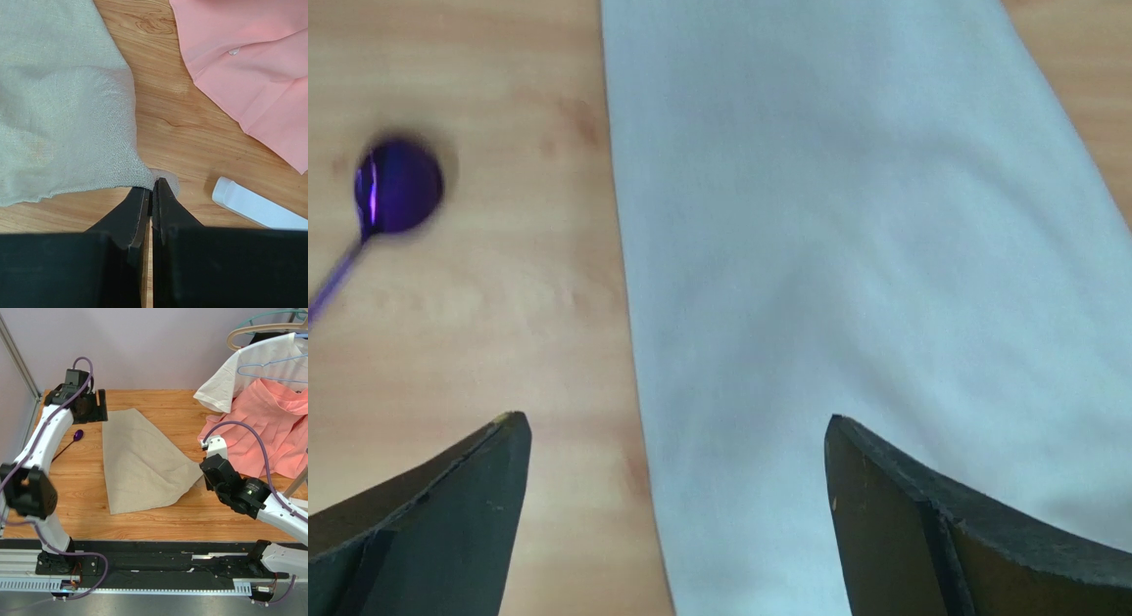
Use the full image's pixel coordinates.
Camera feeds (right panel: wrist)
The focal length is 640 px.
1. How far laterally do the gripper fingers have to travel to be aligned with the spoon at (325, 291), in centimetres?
left by 17.5 cm
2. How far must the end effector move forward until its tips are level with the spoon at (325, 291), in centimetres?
13.8 cm
